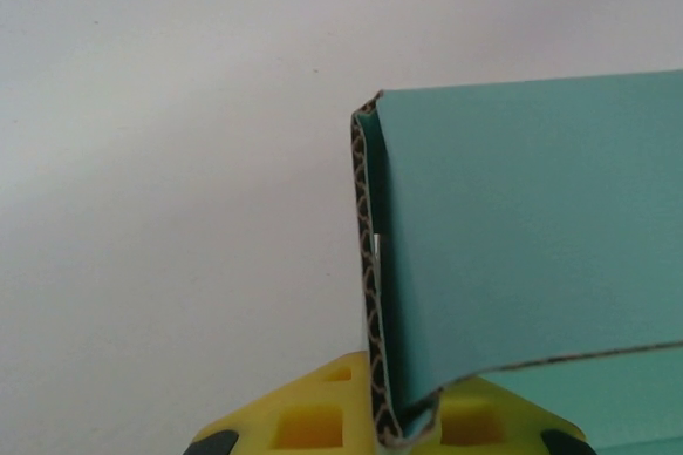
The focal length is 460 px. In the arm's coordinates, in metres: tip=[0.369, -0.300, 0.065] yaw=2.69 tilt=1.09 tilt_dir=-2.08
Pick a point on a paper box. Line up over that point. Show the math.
Paper box: pixel (562, 224)
Going straight down, the gripper lands at: (380, 382)
Offset right in the image: about 0.025 m
Offset up in the image: about 0.014 m
Image right, in the arm's axes = (cos(yaw), sin(yaw)) = (cos(2.69), sin(2.69)) = (-0.900, 0.436)
Image up, in the arm's axes = (-sin(yaw), cos(yaw)) = (-0.436, -0.900)
Move = offset right * image right + offset up * image up = 0.025 * (-0.900, 0.436) + 0.014 * (-0.436, -0.900) = (-0.029, -0.002) m
Goal = tip + move = (0.369, -0.300) + (-0.029, -0.002) = (0.340, -0.302) m
Distance to move = sqrt((-0.029)^2 + (-0.002)^2) = 0.029 m
Already lined up (within 0.02 m)? 0.029 >= 0.02, so no
